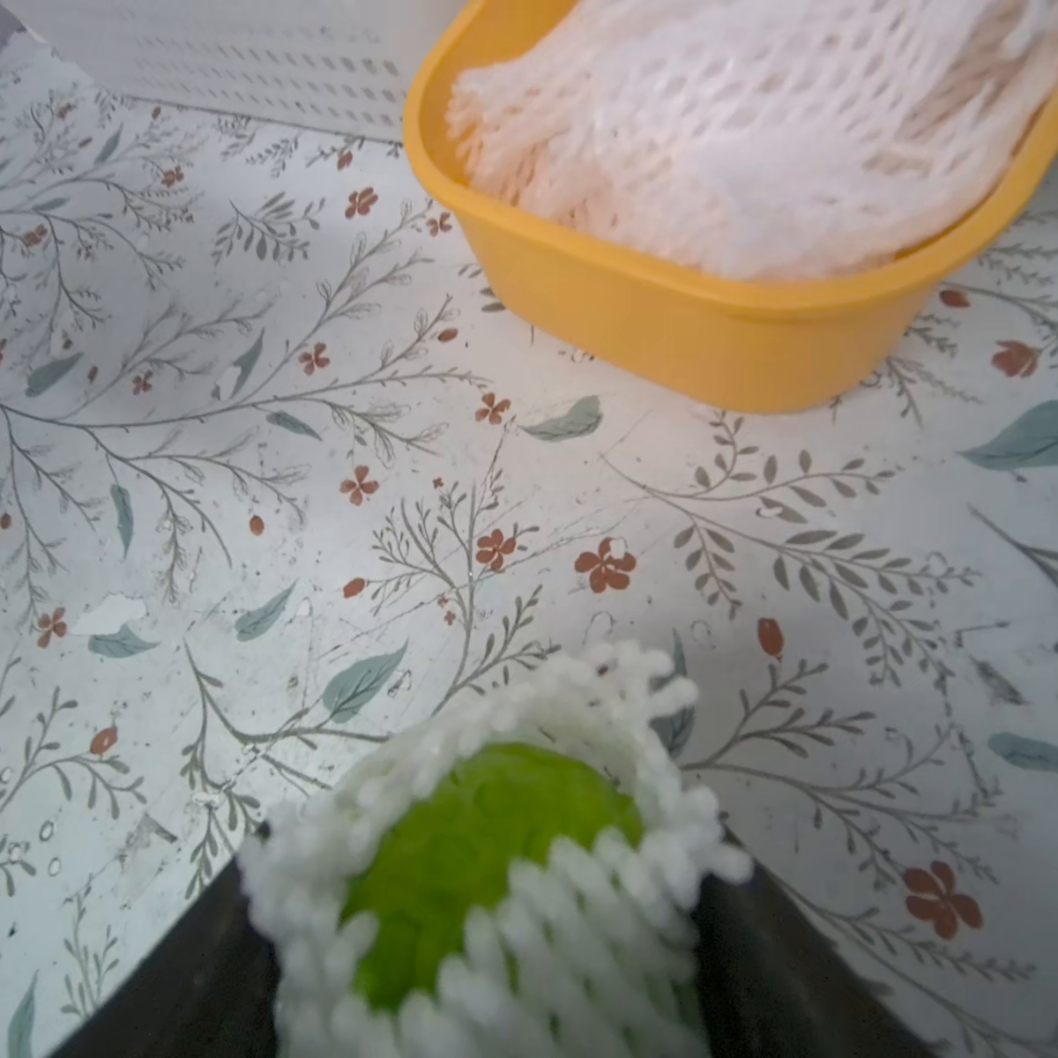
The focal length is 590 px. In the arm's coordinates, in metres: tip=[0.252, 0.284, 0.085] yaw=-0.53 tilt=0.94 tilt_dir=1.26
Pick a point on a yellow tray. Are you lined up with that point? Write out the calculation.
Yellow tray: pixel (756, 346)
Where the gripper would land if it went straight down: (573, 843)
Error right in the picture ≈ 0.058 m
Error up in the picture ≈ 0.102 m
Picture right, in the arm's axes = (cos(yaw), sin(yaw)) = (cos(-0.53), sin(-0.53)) = (0.863, -0.506)
Picture up, in the arm's axes = (-sin(yaw), cos(yaw)) = (0.506, 0.863)
Move = error right × picture right + error up × picture up = 0.058 × (0.863, -0.506) + 0.102 × (0.506, 0.863) = (0.102, 0.059) m
Goal = tip + move = (0.252, 0.284) + (0.102, 0.059) = (0.354, 0.343) m
Length of the move = √(0.102² + 0.059²) = 0.118 m
Lined up (within 0.02 m)? 0.118 ≥ 0.02, so no
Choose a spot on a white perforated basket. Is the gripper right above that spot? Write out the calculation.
White perforated basket: pixel (316, 63)
Where the gripper would land if it went straight down: (573, 843)
Error right in the picture ≈ -0.082 m
Error up in the picture ≈ 0.263 m
Picture right, in the arm's axes = (cos(yaw), sin(yaw)) = (cos(-0.53), sin(-0.53)) = (0.863, -0.506)
Picture up, in the arm's axes = (-sin(yaw), cos(yaw)) = (0.506, 0.863)
Move = error right × picture right + error up × picture up = -0.082 × (0.863, -0.506) + 0.263 × (0.506, 0.863) = (0.062, 0.268) m
Goal = tip + move = (0.252, 0.284) + (0.062, 0.268) = (0.314, 0.552) m
Length of the move = √(0.062² + 0.268²) = 0.275 m
Lined up (within 0.02 m)? 0.275 ≥ 0.02, so no
